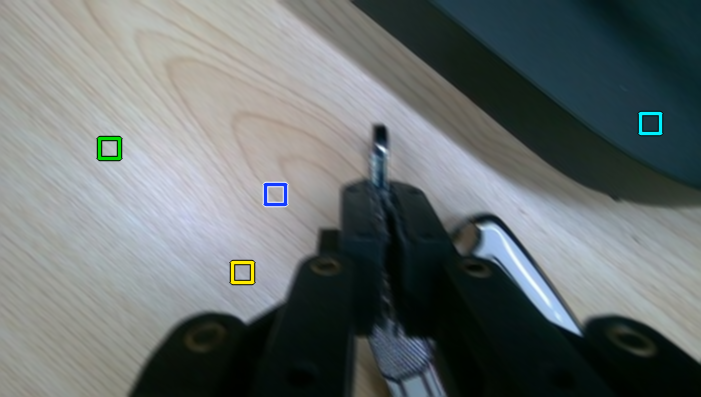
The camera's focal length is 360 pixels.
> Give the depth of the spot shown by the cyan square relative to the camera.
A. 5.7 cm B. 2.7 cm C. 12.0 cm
C. 12.0 cm
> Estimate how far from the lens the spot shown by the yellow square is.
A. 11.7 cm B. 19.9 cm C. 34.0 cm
A. 11.7 cm
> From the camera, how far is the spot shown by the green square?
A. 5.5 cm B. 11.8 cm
B. 11.8 cm
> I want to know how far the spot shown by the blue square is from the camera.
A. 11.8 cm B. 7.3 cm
A. 11.8 cm
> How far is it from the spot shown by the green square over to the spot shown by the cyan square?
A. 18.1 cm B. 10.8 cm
A. 18.1 cm
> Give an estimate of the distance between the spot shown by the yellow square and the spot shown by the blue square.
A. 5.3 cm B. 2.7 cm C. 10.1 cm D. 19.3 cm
B. 2.7 cm
